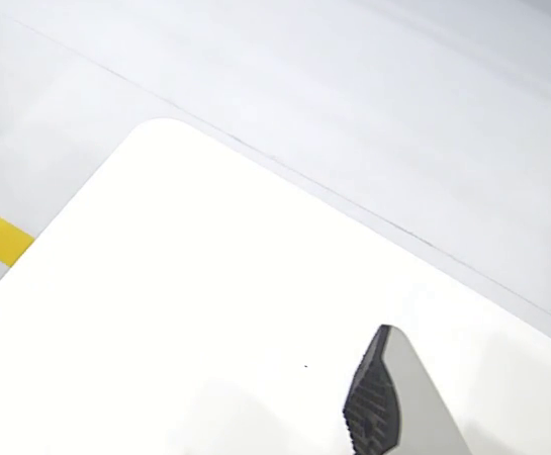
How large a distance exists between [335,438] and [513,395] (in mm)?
205

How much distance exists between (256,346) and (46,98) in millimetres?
1111

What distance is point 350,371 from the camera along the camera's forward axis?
0.500 metres

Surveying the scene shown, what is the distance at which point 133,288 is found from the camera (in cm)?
45.4

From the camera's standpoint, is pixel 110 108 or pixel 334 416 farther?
pixel 110 108

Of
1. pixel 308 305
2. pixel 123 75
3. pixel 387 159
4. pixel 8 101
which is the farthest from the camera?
pixel 387 159

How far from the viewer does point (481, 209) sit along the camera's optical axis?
163.1 centimetres

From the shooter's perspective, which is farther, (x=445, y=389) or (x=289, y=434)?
(x=445, y=389)

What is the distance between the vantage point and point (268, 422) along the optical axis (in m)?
0.440

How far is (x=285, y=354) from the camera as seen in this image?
0.482 m

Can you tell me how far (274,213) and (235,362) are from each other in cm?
17.8

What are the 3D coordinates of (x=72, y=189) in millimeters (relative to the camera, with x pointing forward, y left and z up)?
(1158, 493, 106)

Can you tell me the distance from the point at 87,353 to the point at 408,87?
1.615m

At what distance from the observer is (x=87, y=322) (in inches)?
16.44

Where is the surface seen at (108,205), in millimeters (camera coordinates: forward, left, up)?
(489, 167, 26)

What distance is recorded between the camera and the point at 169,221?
508mm

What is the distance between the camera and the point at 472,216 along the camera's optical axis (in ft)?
5.256

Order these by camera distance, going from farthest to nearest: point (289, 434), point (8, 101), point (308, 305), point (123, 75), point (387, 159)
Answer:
point (387, 159), point (123, 75), point (8, 101), point (308, 305), point (289, 434)

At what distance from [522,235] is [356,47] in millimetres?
775

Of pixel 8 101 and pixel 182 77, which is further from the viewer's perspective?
pixel 182 77

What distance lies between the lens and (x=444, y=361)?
548mm

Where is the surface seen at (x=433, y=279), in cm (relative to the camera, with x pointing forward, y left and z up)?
(59.6, -16.4, -5.8)

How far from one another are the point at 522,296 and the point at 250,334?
1.223 metres
